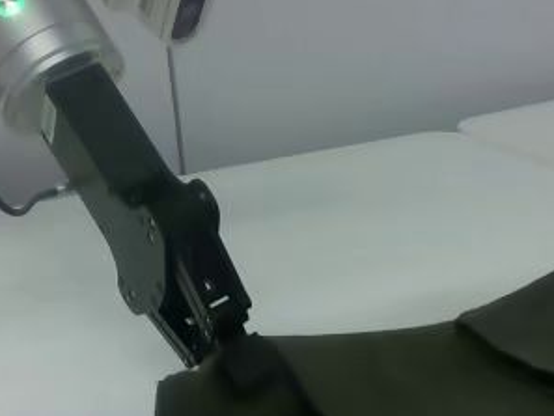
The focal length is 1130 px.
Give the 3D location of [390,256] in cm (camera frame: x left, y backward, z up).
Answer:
(-6.6, -65.1, -2.8)

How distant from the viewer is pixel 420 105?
0.970 metres

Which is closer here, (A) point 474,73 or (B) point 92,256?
(B) point 92,256

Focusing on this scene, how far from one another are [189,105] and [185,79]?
21 mm

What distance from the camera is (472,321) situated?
20.63 inches

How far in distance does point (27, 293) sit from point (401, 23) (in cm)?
43.9

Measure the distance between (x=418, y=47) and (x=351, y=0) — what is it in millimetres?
75

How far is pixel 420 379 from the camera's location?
484 mm

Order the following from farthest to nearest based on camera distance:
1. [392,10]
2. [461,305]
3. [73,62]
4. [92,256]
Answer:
[392,10], [92,256], [461,305], [73,62]

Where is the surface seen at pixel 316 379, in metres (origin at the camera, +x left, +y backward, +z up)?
(-0.017, -0.488, -0.075)

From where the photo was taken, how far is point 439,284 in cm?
60.3

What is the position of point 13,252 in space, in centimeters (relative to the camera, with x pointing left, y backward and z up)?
(16.6, -70.9, -2.8)

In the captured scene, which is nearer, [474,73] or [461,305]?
[461,305]

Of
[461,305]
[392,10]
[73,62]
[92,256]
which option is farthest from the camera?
[392,10]

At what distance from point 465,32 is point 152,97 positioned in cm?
27.8

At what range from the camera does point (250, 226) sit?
0.726m

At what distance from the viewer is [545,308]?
536 millimetres

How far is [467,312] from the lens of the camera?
0.537m

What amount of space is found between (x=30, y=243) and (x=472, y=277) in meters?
0.291

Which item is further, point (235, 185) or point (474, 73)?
point (474, 73)

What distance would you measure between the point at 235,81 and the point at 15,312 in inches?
13.55

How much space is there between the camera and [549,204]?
719mm

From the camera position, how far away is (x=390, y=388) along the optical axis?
479mm
